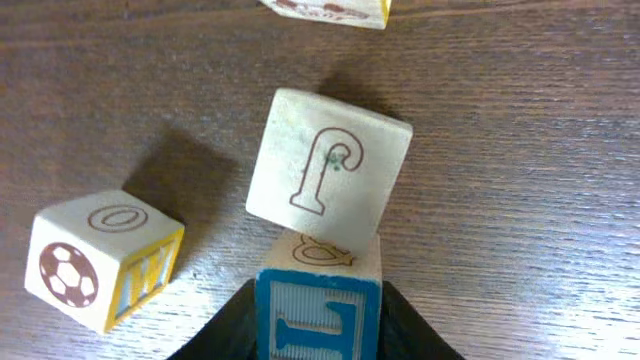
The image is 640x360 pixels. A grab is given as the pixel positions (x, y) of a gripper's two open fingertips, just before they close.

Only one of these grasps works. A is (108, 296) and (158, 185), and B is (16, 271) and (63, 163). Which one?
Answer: A

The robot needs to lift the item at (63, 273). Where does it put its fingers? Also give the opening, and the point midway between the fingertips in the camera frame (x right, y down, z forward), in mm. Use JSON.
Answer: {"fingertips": [[141, 340], [162, 155]], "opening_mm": 75, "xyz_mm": [-59, 27, 115]}

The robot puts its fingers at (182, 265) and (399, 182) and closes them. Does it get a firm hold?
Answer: No

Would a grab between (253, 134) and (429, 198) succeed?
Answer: Yes

